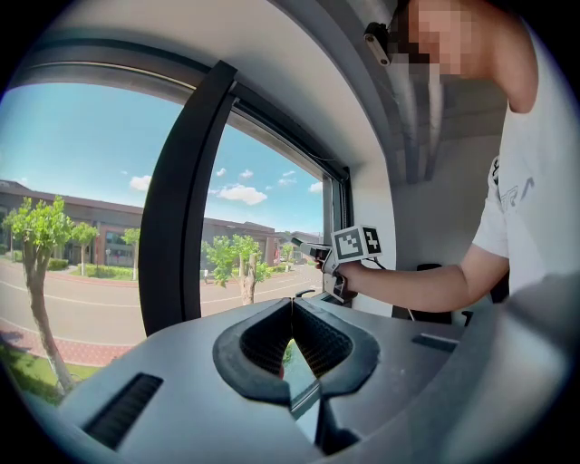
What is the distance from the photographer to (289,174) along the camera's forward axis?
2.055 feet

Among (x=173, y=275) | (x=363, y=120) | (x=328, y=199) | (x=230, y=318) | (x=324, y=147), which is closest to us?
(x=230, y=318)

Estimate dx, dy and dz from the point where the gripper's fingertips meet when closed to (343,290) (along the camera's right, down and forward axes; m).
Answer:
(0.109, 0.082, 0.175)

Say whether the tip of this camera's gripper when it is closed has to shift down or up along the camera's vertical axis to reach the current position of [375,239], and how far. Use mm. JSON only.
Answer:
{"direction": "up", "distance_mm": 35}

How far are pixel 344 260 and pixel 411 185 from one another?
6.237ft

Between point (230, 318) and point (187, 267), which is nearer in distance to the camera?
point (230, 318)

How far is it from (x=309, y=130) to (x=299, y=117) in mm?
100

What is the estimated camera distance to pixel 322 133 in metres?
0.62

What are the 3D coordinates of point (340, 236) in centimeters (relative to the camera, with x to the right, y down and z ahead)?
(9.7, 1.3, 26.7)

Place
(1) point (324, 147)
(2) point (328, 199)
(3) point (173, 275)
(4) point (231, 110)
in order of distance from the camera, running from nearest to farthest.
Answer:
(3) point (173, 275) → (4) point (231, 110) → (1) point (324, 147) → (2) point (328, 199)

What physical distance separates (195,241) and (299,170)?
59.8cm

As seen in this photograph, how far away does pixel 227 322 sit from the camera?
6.5cm

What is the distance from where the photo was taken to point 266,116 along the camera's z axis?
416 millimetres

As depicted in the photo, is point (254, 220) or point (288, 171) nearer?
point (254, 220)

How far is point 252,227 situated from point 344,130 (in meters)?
0.66

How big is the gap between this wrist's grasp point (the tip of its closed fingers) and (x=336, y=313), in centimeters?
3.8

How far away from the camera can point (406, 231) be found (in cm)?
138.2

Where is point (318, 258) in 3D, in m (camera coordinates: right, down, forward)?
(0.064, 0.068, 0.324)

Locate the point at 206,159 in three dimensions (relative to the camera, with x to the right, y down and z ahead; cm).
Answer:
(-20.2, -16.6, 27.0)

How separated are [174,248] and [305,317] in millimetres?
267

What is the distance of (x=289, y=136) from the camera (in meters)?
0.51

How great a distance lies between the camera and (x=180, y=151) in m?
0.22

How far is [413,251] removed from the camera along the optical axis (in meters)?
1.29

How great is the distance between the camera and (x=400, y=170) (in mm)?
1188

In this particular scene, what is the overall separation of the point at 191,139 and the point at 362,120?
69.3 centimetres

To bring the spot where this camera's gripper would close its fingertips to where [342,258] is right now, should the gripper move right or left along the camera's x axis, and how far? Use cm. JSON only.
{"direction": "right", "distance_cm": 9.0}

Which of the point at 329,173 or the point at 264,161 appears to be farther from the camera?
the point at 329,173
